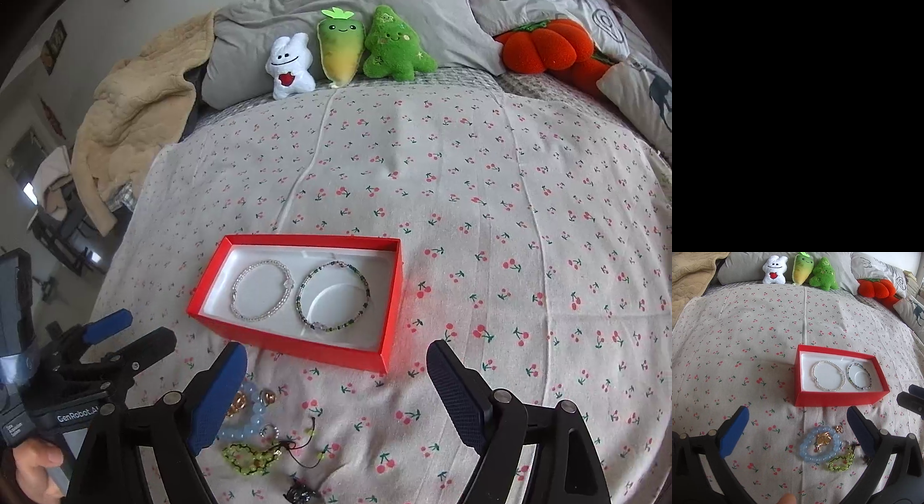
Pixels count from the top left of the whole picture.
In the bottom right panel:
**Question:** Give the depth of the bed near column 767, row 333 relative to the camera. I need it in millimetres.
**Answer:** 273 millimeters

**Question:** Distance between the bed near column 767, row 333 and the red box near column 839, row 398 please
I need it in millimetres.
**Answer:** 220 millimeters

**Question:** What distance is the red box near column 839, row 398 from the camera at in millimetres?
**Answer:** 178 millimeters

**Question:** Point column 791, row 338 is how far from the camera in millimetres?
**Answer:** 272 millimeters

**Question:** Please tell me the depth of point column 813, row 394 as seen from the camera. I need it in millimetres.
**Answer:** 161 millimeters

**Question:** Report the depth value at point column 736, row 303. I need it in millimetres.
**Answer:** 316 millimeters

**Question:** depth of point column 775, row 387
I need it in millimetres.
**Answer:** 208 millimeters

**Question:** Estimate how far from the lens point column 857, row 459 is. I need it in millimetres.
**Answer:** 157 millimeters

